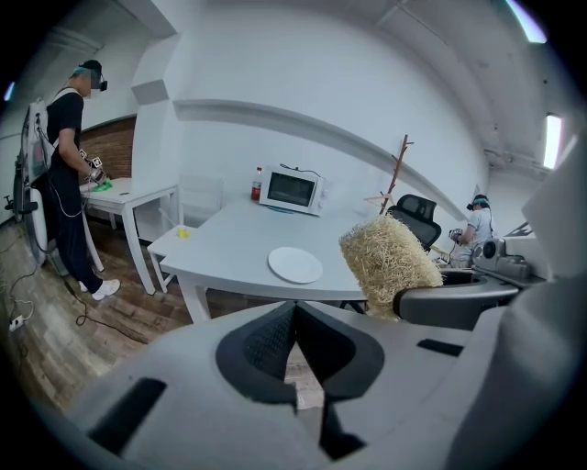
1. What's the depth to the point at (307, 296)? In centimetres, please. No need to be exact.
Estimated at 33 centimetres.
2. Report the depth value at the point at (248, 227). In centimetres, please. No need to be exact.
Close to 53 centimetres.
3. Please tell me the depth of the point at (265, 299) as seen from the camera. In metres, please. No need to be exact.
Approximately 1.11 metres.
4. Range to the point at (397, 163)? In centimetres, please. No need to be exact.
Roughly 110 centimetres.
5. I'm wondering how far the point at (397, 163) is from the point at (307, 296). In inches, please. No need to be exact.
Around 60 inches, point to point.
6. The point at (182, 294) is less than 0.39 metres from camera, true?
no
